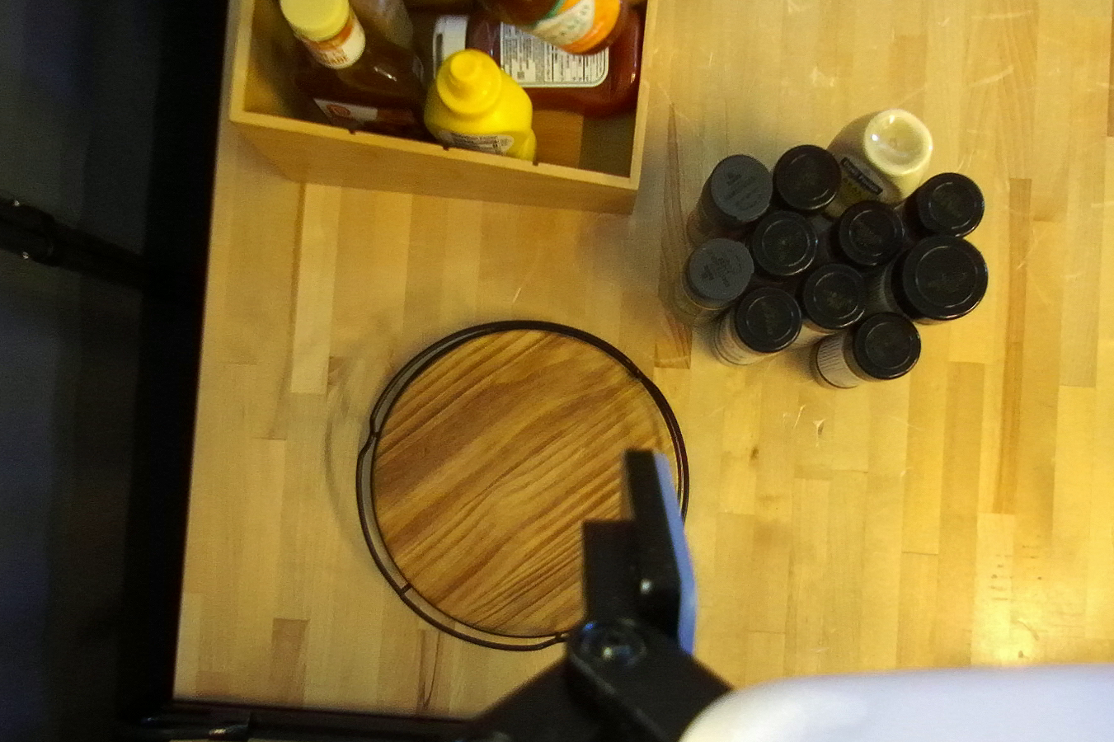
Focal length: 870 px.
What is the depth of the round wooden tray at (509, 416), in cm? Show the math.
Actual size ≈ 24.5 cm
Opposite edges: (398, 592), (621, 354)
Apparent size = √((621 - 398)² + (592 - 354)²) = 326 px
Distance = focal length · actual size / apparent size = 870 · 24.5 / 326 = 65.4 cm
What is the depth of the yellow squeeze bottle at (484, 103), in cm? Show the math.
Actual size ≈ 6.0 cm
Opposite edges: (476, 149), (493, 59)
Apparent size = √((493 - 476)² + (149 - 59)²) = 92 px
Distance = focal length · actual size / apparent size = 870 · 6.0 / 92 = 56.7 cm
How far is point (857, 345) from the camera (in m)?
0.563
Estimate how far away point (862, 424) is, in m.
0.668
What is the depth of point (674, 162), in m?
0.676
